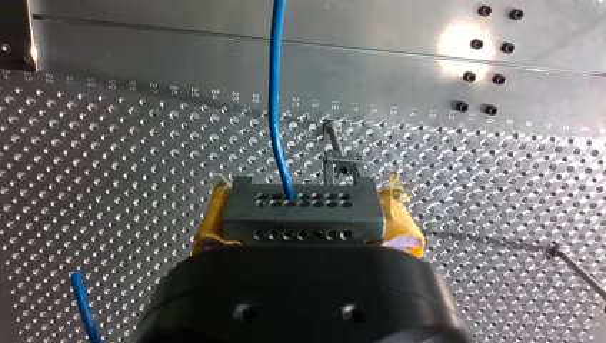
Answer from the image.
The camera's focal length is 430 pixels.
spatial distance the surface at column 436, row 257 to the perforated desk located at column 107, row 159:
38.2 cm
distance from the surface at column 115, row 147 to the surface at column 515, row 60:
41.0 cm
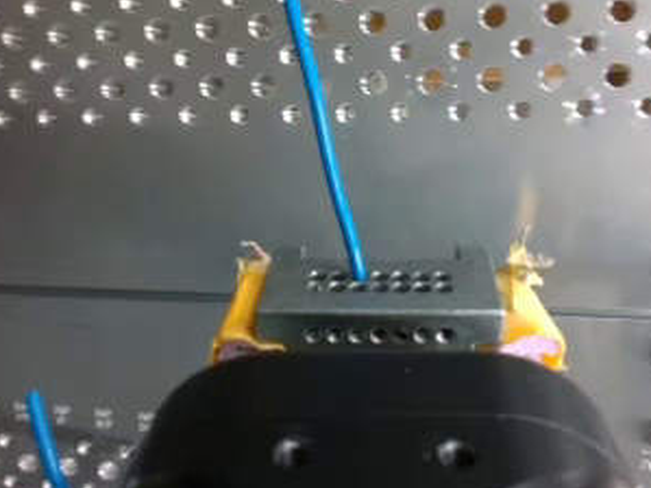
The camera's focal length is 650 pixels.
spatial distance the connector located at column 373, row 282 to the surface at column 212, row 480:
5.4 cm
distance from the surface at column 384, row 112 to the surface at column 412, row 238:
4.6 cm
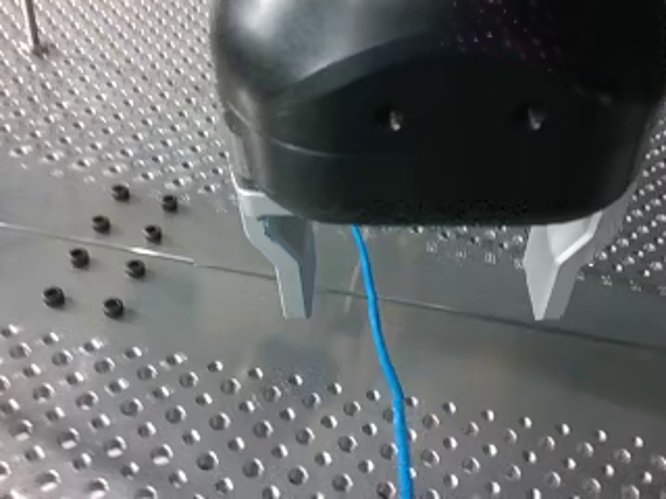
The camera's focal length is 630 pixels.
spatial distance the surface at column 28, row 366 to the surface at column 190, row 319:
7.7 cm
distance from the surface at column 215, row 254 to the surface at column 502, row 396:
18.2 cm
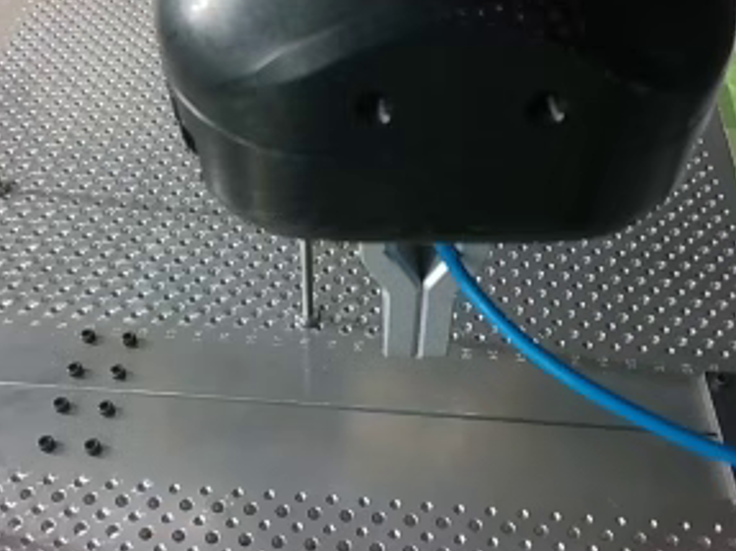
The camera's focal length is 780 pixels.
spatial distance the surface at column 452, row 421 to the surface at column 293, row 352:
12.6 cm
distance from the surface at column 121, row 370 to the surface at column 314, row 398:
13.8 cm
